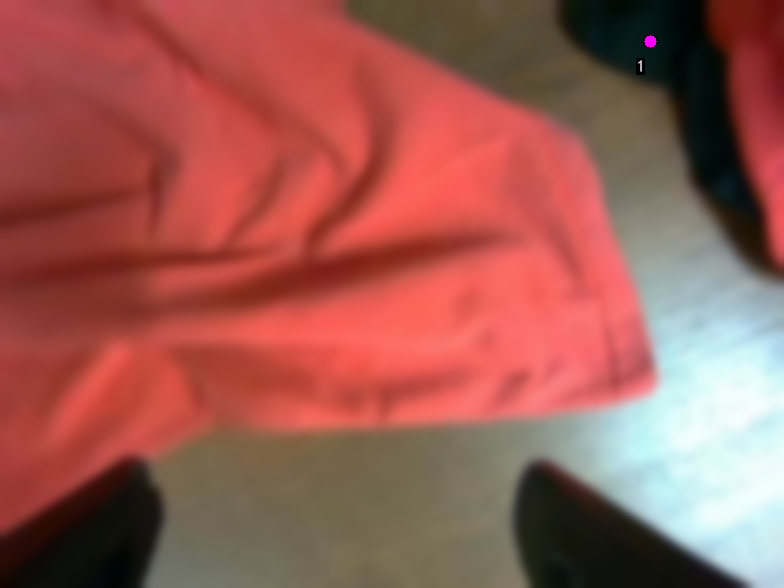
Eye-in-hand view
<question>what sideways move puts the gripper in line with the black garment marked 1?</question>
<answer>Something like 144 millimeters right.</answer>
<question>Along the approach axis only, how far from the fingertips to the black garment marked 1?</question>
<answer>197 millimeters or so.</answer>
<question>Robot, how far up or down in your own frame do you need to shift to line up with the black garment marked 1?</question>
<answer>Move 76 millimeters up.</answer>
